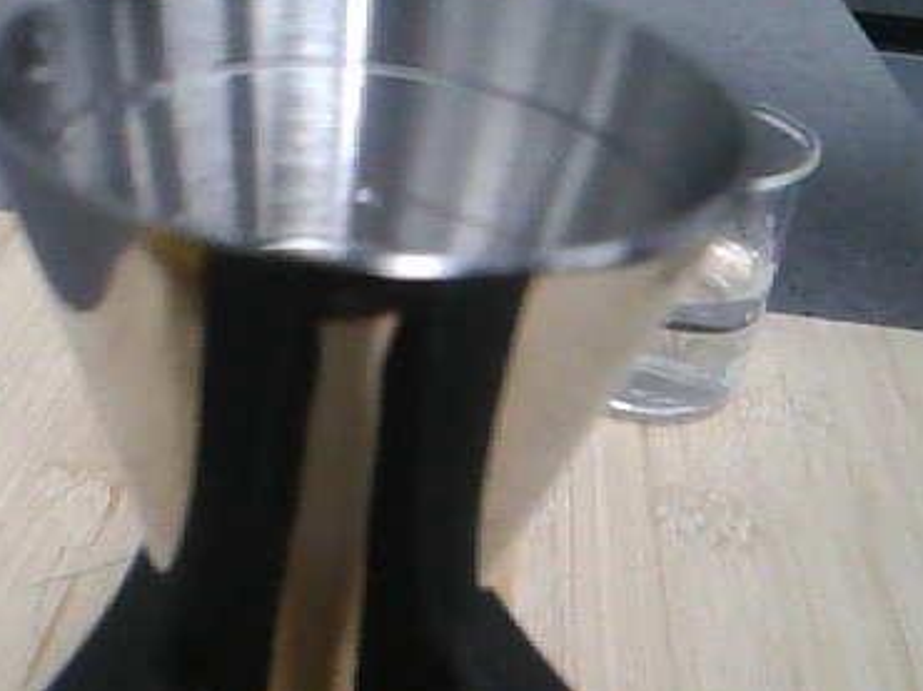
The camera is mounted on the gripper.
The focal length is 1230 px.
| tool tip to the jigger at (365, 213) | 0.044m |
